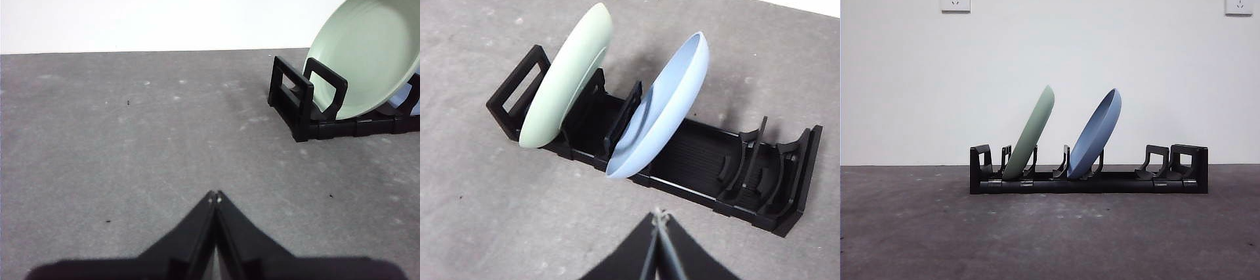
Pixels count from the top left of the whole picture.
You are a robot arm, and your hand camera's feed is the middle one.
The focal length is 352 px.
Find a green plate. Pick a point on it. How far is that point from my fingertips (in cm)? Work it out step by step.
Where the fingertips would meet: at (661, 220), depth ≈ 13.4 cm
Green plate: at (566, 74), depth ≈ 35.2 cm
Forward = object depth − fingertip depth = 35.2 − 13.4 = 21.8 cm
Right of the fingertips ≈ -9.5 cm
Down from the fingertips ≈ -10.3 cm
Total distance = √(forward² + right² + down²) = √(21.8² + (-9.5)² + (-10.3)²) = 25.9 cm
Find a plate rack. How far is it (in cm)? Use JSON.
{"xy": [774, 176], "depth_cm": 44.9}
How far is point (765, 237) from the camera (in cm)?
43.0
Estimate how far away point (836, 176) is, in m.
0.468
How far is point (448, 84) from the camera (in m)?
0.565
